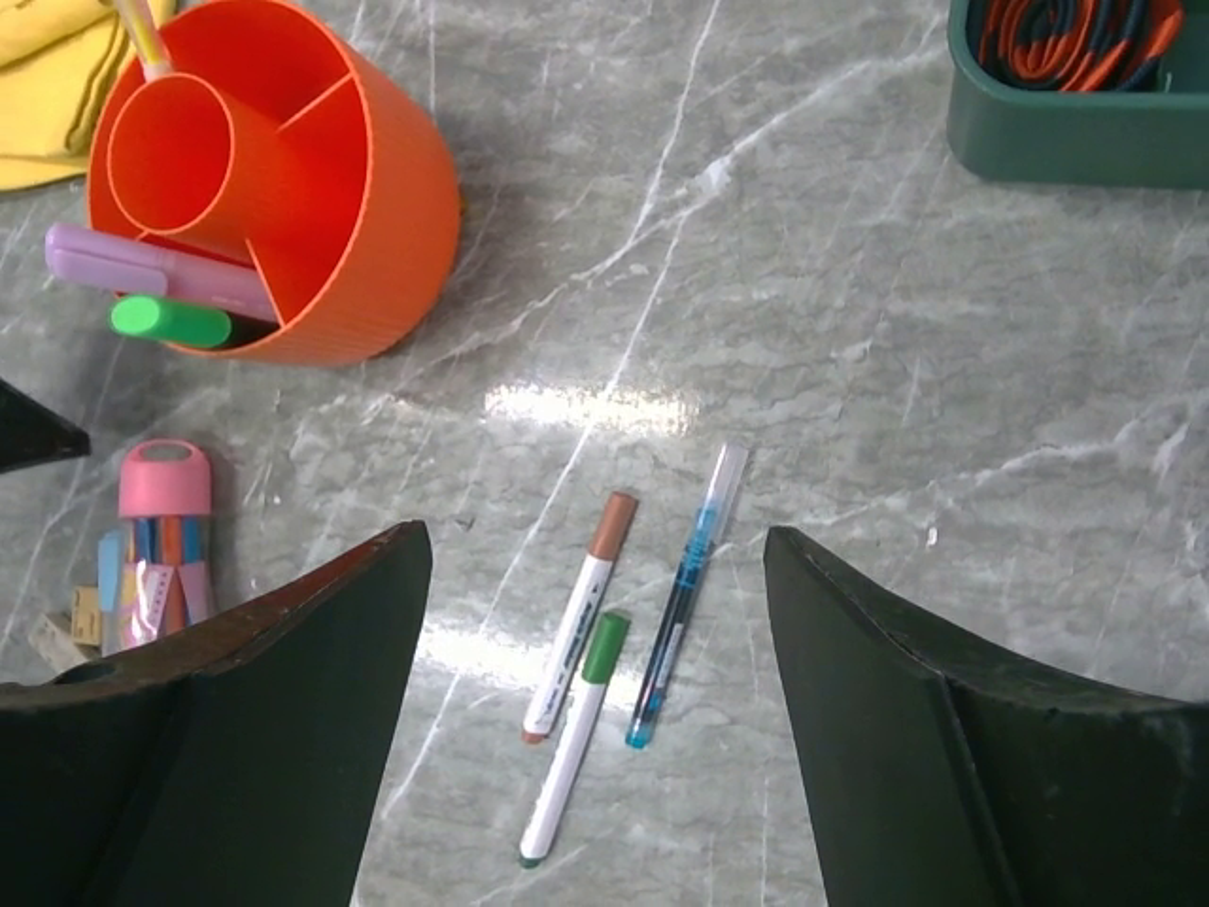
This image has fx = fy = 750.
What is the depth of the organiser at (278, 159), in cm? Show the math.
Physical span ≈ 16.2 cm
Edges: (130, 67), (409, 330)
Span in the image = sqrt((409 - 130)^2 + (330 - 67)^2) = 383 px
Distance from the camera = focal length * physical span / span in the image = 750 * 16.2 / 383 = 31.7 cm
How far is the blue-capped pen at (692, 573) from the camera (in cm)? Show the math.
Physical span ≈ 14.1 cm
Edges: (633, 747), (737, 445)
Span in the image = sqrt((737 - 633)^2 + (747 - 445)^2) = 319 px
Distance from the camera = focal length * physical span / span in the image = 750 * 14.1 / 319 = 33.2 cm
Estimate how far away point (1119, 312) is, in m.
0.29
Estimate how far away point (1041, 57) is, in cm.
26.6
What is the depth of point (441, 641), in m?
0.37
